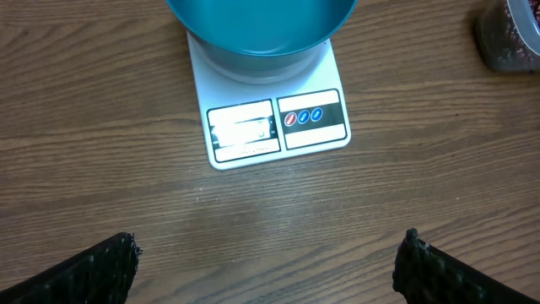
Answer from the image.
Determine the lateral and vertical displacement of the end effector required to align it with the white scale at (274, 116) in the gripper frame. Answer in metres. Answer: Right by 0.004m, down by 0.020m.
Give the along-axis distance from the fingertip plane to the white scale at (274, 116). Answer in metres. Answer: Approx. 0.201m.
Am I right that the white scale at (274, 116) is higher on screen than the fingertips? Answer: Yes.
